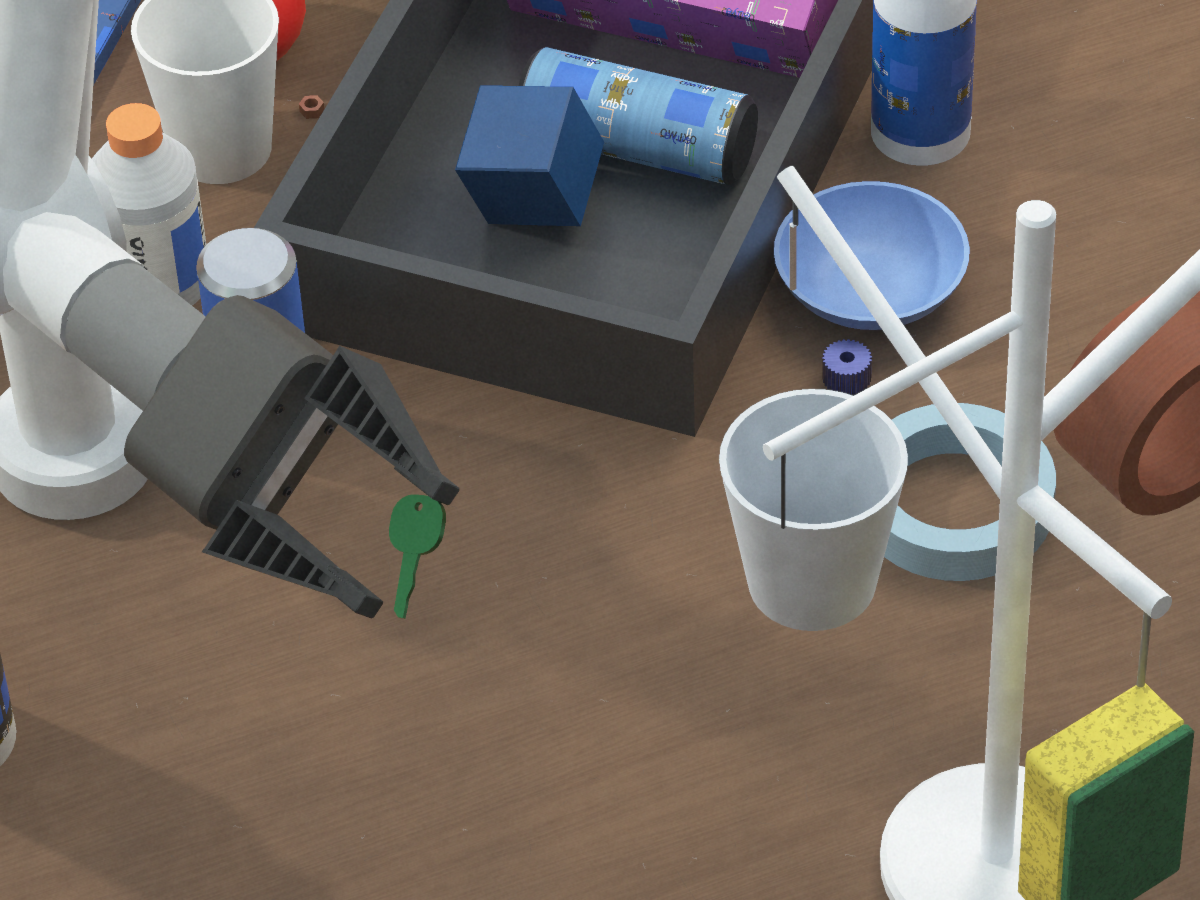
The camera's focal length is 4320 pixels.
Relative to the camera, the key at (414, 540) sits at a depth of 6.2 feet.
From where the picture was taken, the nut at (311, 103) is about 8.4 feet away.
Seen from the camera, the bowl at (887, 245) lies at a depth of 8.1 feet.
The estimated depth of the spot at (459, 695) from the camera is 7.4 feet.
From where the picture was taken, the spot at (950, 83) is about 8.1 feet away.
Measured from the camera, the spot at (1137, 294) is 8.0 feet away.
